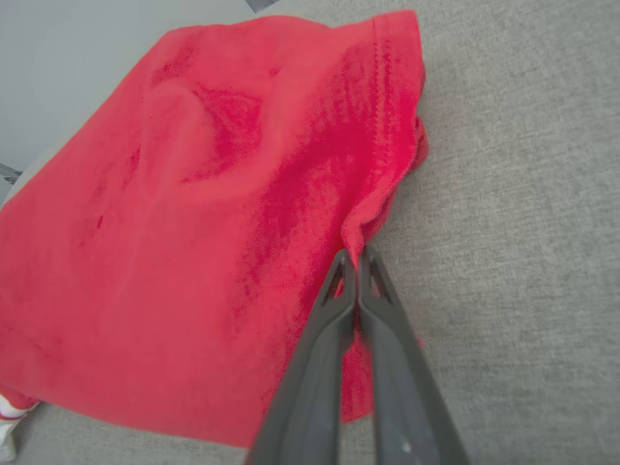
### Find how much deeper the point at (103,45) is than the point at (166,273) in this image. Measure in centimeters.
50.0

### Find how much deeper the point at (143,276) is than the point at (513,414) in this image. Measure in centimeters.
7.8

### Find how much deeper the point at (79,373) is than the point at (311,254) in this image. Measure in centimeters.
6.2

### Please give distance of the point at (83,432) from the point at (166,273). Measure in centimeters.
12.8

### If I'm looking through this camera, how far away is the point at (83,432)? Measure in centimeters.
20.1

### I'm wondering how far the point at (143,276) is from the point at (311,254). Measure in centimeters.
9.6

